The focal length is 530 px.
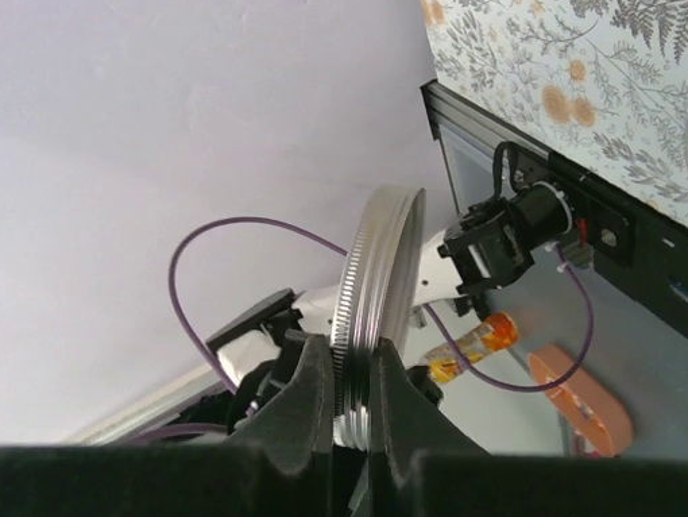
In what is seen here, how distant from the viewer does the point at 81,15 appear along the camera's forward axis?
60.2 cm

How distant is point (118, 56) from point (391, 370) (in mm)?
647

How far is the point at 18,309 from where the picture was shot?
75.4 cm

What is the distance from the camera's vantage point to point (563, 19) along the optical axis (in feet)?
1.46

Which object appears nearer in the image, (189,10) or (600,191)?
(600,191)

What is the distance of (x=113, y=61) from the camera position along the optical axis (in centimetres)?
63.6

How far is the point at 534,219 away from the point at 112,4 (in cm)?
52.0

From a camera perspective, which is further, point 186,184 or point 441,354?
point 441,354

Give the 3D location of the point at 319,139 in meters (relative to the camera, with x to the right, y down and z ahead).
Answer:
(-0.036, -0.173, 0.783)

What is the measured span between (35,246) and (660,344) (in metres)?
0.77

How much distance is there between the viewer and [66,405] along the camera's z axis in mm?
872

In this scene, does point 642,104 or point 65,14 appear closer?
point 642,104

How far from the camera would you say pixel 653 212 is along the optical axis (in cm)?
46.2

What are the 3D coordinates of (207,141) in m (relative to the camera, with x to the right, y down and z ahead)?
(-0.183, -0.157, 0.724)

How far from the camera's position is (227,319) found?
890mm

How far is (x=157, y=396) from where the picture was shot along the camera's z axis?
91.1 cm

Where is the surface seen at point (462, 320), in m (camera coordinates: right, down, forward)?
(0.288, 0.151, 1.277)

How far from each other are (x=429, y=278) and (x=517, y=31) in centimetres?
25.6

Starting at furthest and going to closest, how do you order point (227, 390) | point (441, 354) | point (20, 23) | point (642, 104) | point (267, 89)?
point (441, 354)
point (227, 390)
point (267, 89)
point (20, 23)
point (642, 104)

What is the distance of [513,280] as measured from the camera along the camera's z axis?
534 millimetres

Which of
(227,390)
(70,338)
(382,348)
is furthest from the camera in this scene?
(227,390)

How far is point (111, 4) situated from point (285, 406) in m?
0.65
